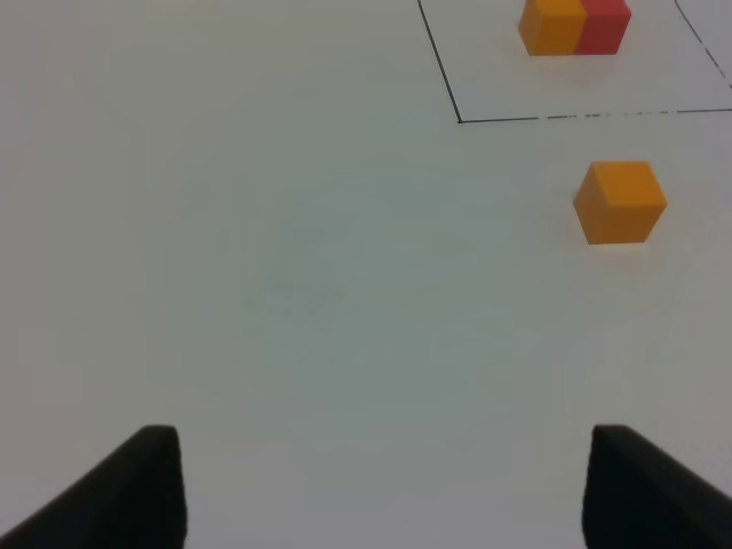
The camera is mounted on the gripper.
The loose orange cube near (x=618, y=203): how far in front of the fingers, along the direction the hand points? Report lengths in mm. 335 millimeters
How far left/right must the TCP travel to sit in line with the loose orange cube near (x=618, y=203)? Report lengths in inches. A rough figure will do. right: 6 inches
